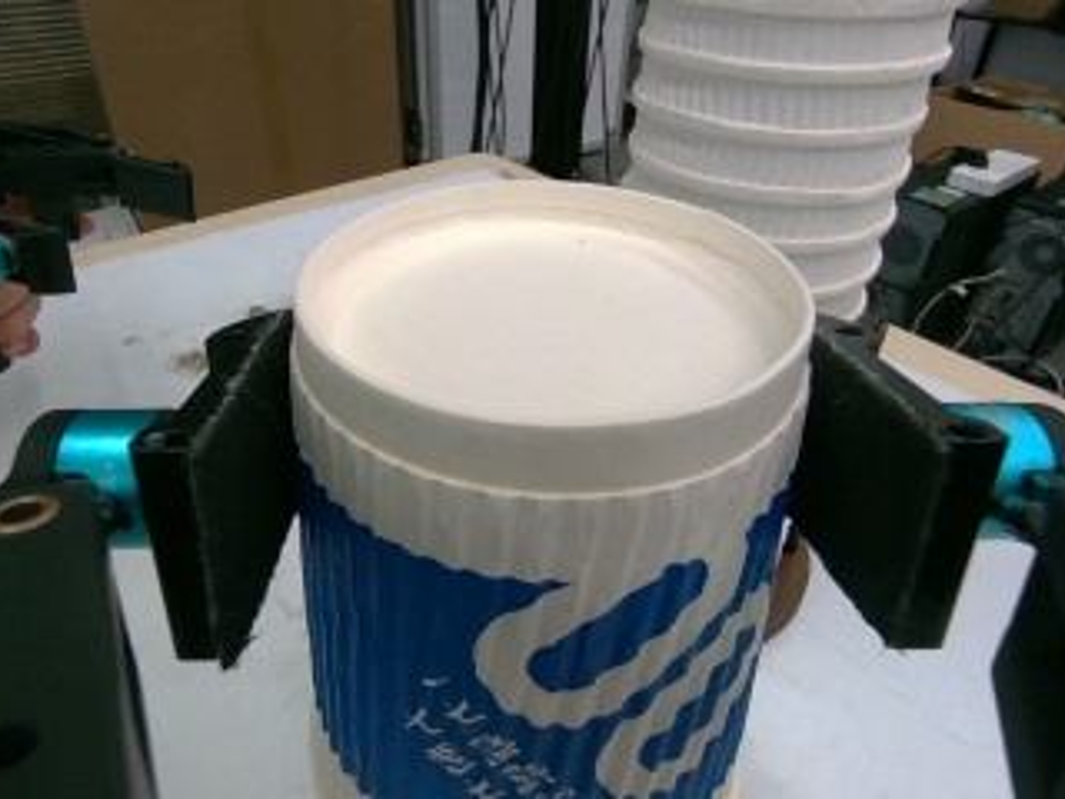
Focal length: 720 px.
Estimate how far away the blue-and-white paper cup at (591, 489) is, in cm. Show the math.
Actual span ≈ 5.4 cm
Endpoints: (304, 489), (783, 489)
Span in the image = 783 - 304 = 479 px
Depth = focal length · actual span / span in the image = 720 · 5.4 / 479 = 8.1 cm
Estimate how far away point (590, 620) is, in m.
0.074
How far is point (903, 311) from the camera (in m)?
1.469
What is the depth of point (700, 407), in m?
0.067
